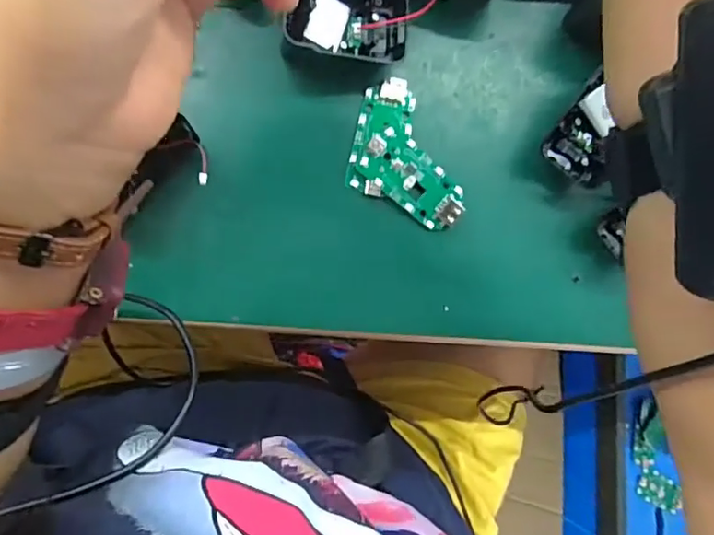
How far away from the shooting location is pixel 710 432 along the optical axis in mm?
192

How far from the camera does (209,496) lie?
0.170 meters

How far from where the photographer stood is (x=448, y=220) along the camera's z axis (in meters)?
0.308

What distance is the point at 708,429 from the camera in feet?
0.632

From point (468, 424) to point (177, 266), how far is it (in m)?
0.298

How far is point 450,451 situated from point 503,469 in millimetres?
56

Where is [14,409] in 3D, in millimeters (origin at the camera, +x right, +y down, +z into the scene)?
(-122, 50, 187)

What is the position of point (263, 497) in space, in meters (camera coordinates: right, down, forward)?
(-0.031, 0.076, 0.180)

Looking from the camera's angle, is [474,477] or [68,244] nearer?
[68,244]

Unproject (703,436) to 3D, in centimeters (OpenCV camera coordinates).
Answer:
(11.7, 5.7, 19.4)

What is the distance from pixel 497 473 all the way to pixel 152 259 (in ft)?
1.155

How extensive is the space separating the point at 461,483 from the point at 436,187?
0.275m

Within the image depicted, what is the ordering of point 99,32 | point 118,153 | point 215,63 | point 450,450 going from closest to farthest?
point 99,32
point 118,153
point 215,63
point 450,450

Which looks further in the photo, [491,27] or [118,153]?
[491,27]

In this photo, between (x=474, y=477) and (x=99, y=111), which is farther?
(x=474, y=477)

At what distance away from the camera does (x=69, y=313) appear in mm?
165

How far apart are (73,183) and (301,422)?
0.823ft

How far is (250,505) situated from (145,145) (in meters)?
0.115

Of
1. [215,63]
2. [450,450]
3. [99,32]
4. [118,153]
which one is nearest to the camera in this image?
[99,32]

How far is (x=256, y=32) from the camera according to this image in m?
0.303

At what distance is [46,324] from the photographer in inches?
6.26

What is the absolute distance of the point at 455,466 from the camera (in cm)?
46.3

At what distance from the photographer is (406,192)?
30.5 centimetres
